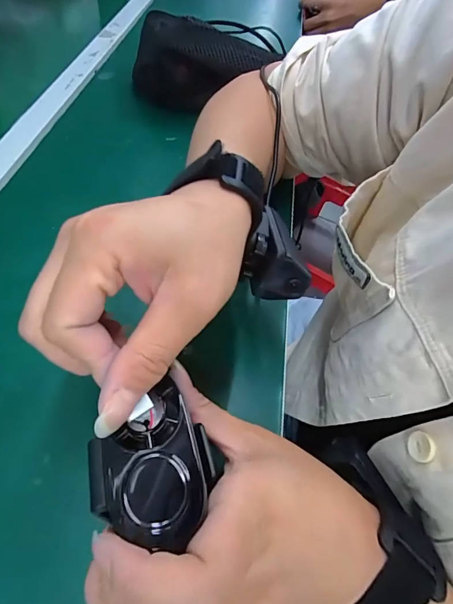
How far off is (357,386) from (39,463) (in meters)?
0.201

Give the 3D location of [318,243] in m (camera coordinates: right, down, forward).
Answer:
(0.294, -0.208, 1.249)

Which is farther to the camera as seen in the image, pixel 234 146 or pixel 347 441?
pixel 234 146

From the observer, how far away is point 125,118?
0.432 metres

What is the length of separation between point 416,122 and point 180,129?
0.889 ft

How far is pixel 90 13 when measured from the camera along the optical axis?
0.985 m

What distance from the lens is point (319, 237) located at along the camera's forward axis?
4.134 ft

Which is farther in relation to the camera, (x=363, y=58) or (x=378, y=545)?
(x=363, y=58)

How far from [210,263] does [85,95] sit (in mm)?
447

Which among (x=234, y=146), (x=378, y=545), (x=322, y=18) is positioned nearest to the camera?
(x=378, y=545)

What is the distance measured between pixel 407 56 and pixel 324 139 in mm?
77

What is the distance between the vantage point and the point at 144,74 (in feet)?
1.449

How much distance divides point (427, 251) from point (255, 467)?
0.454 ft

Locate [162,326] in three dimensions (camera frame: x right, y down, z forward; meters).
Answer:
(-0.027, 0.008, 0.144)

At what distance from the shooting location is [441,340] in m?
0.205

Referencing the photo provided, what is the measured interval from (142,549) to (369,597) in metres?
0.118

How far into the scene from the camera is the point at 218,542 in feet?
0.441

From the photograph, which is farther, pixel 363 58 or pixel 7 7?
pixel 7 7

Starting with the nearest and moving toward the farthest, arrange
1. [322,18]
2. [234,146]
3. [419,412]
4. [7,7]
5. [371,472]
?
[419,412] < [371,472] < [234,146] < [322,18] < [7,7]

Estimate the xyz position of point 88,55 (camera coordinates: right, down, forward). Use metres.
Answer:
(-0.220, -0.393, 0.506)

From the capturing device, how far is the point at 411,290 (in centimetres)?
20.8

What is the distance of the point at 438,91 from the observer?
206mm

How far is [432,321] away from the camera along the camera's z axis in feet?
0.680
